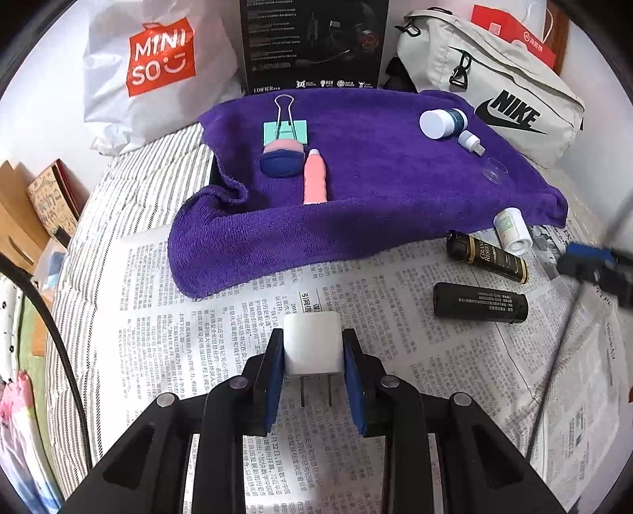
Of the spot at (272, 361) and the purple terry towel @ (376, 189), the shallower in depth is the spot at (272, 361).
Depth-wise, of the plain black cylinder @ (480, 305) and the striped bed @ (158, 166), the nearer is the plain black cylinder.
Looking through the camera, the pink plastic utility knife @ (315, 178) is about sixteen centimetres away.
